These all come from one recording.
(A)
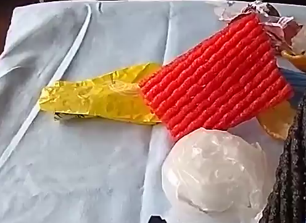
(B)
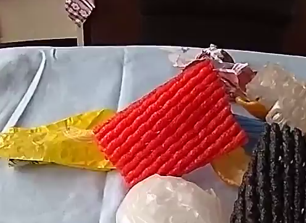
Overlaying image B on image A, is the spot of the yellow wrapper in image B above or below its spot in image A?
below
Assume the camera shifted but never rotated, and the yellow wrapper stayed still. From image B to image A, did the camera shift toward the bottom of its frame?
yes
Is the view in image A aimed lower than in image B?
yes
